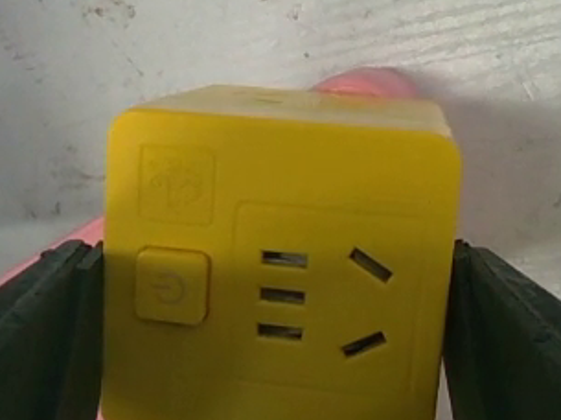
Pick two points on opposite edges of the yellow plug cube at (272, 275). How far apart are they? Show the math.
Physical size ≈ 5.7 cm
Endpoints: (105, 263), (448, 289)
Size in pixels = √((448 − 105)² + (289 − 263)²) = 344 px
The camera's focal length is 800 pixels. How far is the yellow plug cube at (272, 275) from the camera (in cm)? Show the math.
Depth = focal length × physical size ÷ size in pixels = 800 × 5.7 ÷ 344 = 13.3 cm
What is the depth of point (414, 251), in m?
0.13
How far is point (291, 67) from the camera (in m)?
0.23
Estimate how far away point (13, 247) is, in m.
0.29
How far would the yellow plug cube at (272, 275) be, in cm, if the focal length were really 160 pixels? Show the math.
Depth = focal length × physical size ÷ size in pixels = 160 × 5.7 ÷ 344 = 2.7 cm
